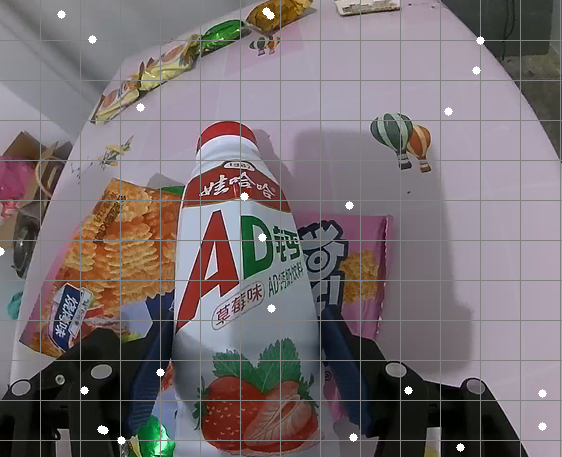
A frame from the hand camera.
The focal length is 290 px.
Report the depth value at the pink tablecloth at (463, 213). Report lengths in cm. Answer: The pink tablecloth at (463, 213) is at a depth of 14.2 cm.
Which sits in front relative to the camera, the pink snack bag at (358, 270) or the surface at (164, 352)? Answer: Of the pink snack bag at (358, 270) and the surface at (164, 352), the shallower in depth is the surface at (164, 352).
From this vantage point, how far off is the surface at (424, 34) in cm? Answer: Along the camera's viewing axis, the surface at (424, 34) is 21.4 cm out.
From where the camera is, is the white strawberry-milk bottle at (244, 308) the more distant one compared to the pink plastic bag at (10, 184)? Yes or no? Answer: No.
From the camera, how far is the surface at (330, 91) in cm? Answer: The distance from the camera to the surface at (330, 91) comes out to 21.7 cm.
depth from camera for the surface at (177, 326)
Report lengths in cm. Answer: The image puts the surface at (177, 326) at a depth of 9.8 cm.
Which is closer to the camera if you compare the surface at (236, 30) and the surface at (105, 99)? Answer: When the surface at (236, 30) and the surface at (105, 99) are compared by distance to the camera, the closer is the surface at (236, 30).
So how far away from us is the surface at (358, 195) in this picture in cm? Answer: The camera is separated from the surface at (358, 195) by 17.0 cm.
